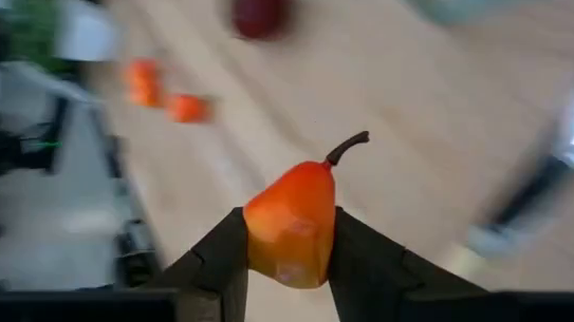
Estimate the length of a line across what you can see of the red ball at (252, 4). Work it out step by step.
Actual span ~ 4.0 cm
Edges: (232, 3), (290, 7)
Span in pixels = sqrt((290 - 232)**2 + (7 - 3)**2) = 58 px
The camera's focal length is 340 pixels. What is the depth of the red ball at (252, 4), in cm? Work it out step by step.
Depth = focal length * actual span / span in pixels = 340 * 4.0 / 58 = 23.4 cm
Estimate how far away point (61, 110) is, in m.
0.686
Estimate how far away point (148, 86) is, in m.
0.387
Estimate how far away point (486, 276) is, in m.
0.160
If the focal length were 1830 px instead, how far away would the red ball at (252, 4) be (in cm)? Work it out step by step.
Depth = focal length * actual span / span in pixels = 1830 * 4.0 / 58 = 126.2 cm
